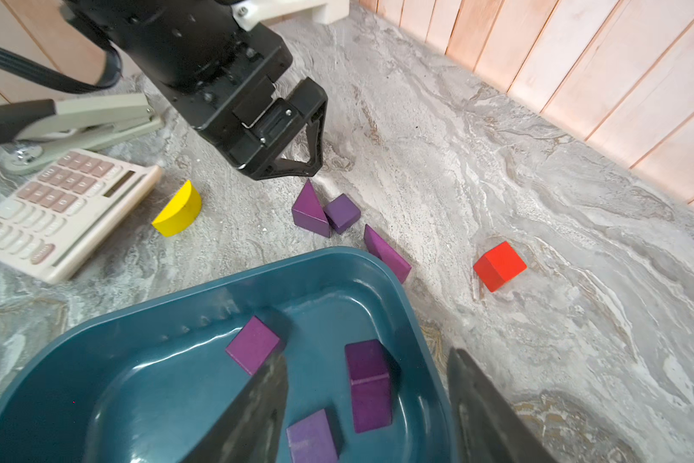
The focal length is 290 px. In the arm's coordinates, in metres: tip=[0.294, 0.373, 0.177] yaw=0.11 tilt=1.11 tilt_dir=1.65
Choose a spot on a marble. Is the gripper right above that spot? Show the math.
Marble: at (636, 343)
Where the gripper would land: (357, 403)
Error right in the image ≈ 0.263 m
Error up in the image ≈ 0.049 m
Image right, in the arm's axes = (cos(yaw), sin(yaw)) = (cos(0.11), sin(0.11)) = (0.994, 0.110)
Image up, in the arm's axes = (-sin(yaw), cos(yaw)) = (-0.110, 0.994)
Move = error right · image right + error up · image up = 0.263 · (0.994, 0.110) + 0.049 · (-0.110, 0.994) = (0.256, 0.078) m
New position = tip + move = (0.294, 0.373) + (0.256, 0.078) = (0.550, 0.451) m
Distance to move = √(0.256² + 0.078²) = 0.268 m
Lined up (within 0.02 m)? 0.268 ≥ 0.02, so no
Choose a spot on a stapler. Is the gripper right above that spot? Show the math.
Stapler: at (35, 129)
Where the gripper would land: (357, 403)
Error right in the image ≈ -0.352 m
Error up in the image ≈ 0.221 m
Image right, in the arm's axes = (cos(yaw), sin(yaw)) = (cos(0.11), sin(0.11)) = (0.994, 0.110)
Image up, in the arm's axes = (-sin(yaw), cos(yaw)) = (-0.110, 0.994)
Move = error right · image right + error up · image up = -0.352 · (0.994, 0.110) + 0.221 · (-0.110, 0.994) = (-0.374, 0.181) m
New position = tip + move = (0.294, 0.373) + (-0.374, 0.181) = (-0.080, 0.554) m
Distance to move = √((-0.374)² + 0.181²) = 0.415 m
Lined up (within 0.02 m)? 0.415 ≥ 0.02, so no
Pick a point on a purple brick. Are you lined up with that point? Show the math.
Purple brick: at (255, 343)
Where the gripper would land: (357, 403)
Error right in the image ≈ -0.080 m
Error up in the image ≈ 0.034 m
Image right, in the arm's axes = (cos(yaw), sin(yaw)) = (cos(0.11), sin(0.11)) = (0.994, 0.110)
Image up, in the arm's axes = (-sin(yaw), cos(yaw)) = (-0.110, 0.994)
Move = error right · image right + error up · image up = -0.080 · (0.994, 0.110) + 0.034 · (-0.110, 0.994) = (-0.083, 0.025) m
New position = tip + move = (0.294, 0.373) + (-0.083, 0.025) = (0.211, 0.398) m
Distance to move = √((-0.083)² + 0.025²) = 0.087 m
Lined up (within 0.02 m)? 0.087 ≥ 0.02, so no
